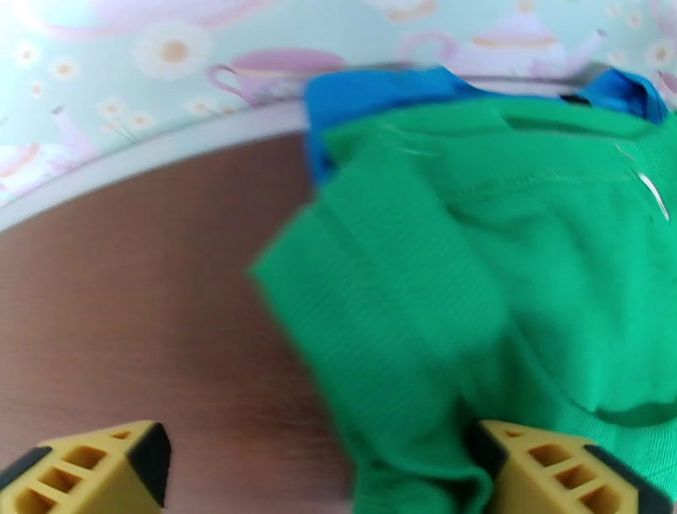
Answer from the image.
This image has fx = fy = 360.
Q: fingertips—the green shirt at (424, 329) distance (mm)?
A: ~41 mm
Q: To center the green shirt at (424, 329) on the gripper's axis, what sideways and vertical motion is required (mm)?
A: right 21 mm, then up 35 mm
